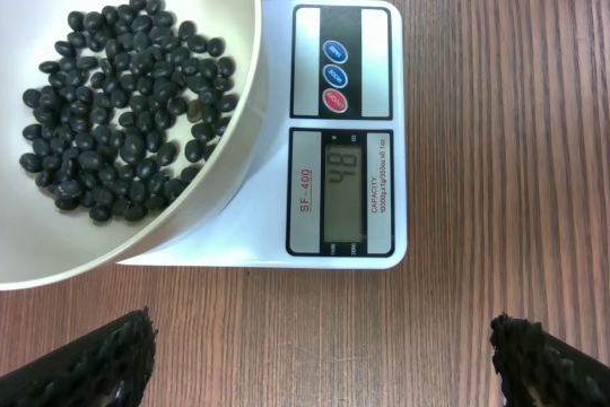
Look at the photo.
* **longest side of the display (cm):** 5.2
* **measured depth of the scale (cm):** 19.1
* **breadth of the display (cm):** 2.0
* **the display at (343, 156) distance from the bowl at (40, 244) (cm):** 14.6
